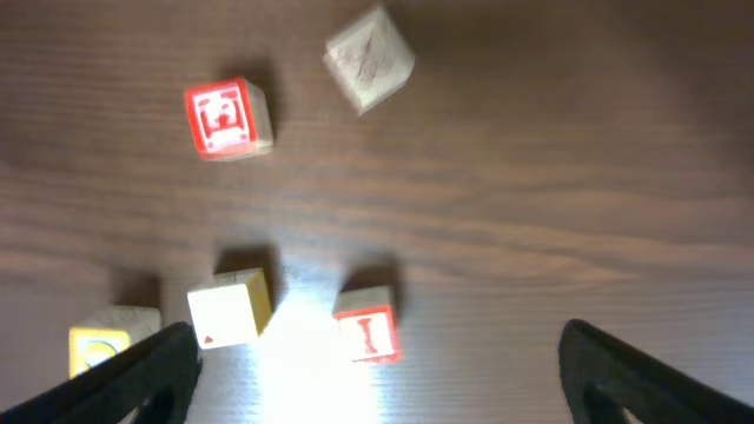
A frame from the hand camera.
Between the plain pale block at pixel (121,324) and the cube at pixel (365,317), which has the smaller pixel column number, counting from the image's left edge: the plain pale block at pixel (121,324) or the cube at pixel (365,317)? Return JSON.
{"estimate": "the plain pale block"}
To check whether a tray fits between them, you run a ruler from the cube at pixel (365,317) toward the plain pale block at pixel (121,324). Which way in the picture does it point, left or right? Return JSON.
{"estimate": "left"}
